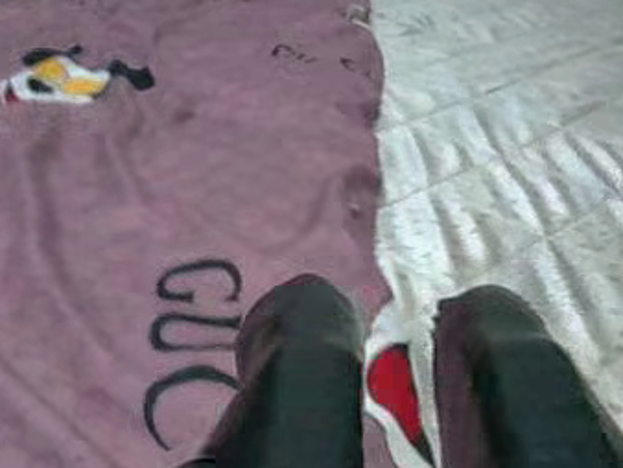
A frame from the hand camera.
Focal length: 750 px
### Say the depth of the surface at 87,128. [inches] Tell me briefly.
The surface at 87,128 is at a depth of 22.3 inches.

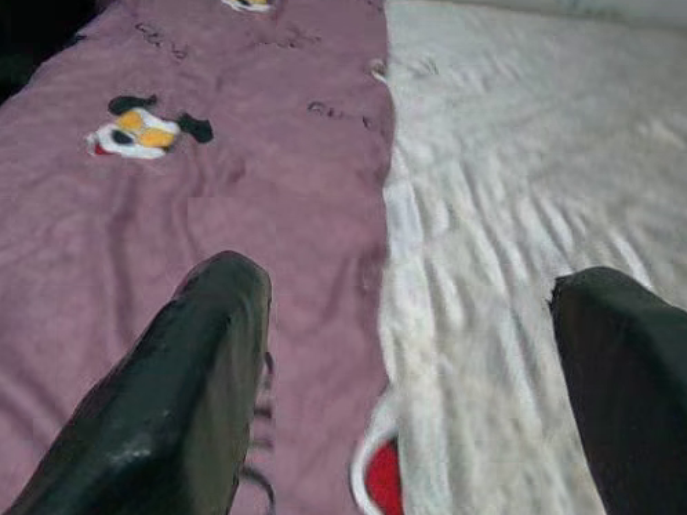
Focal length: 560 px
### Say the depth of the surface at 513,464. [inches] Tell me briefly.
The surface at 513,464 is at a depth of 14.5 inches.

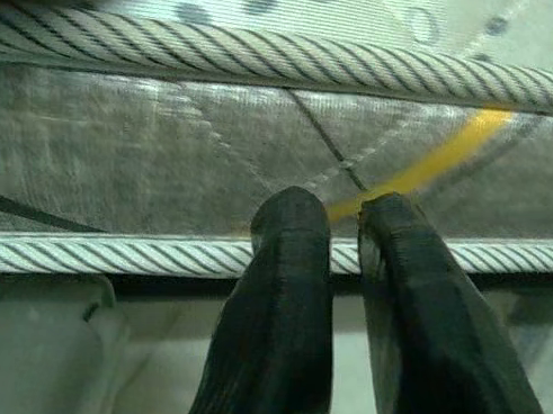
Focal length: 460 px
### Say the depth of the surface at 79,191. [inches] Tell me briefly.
The surface at 79,191 is at a depth of 5.5 inches.

